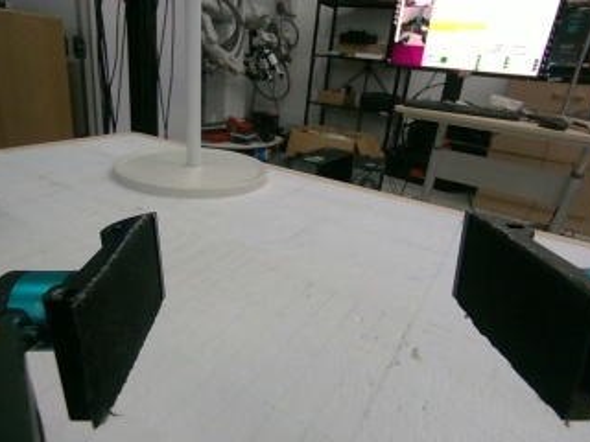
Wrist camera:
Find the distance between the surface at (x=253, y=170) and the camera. 0.558 meters
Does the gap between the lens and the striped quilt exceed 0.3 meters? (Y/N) I can't spot any striped quilt.
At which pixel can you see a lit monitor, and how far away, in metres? (x=482, y=32), 1.655 meters
